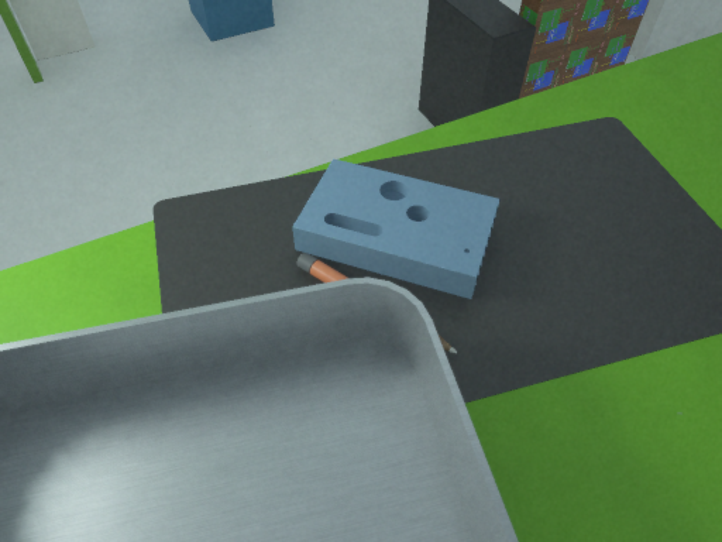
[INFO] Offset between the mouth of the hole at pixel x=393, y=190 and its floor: 1.1 cm
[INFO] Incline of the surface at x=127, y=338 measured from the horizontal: 90°
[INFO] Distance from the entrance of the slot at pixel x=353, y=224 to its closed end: 1.4 cm
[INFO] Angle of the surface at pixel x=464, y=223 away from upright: 90°
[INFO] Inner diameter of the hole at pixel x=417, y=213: 1.8 cm
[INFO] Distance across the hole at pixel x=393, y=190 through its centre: 2.3 cm
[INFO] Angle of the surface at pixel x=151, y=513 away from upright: 90°
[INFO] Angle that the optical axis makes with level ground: 51°
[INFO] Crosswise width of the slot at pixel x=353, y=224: 1.2 cm
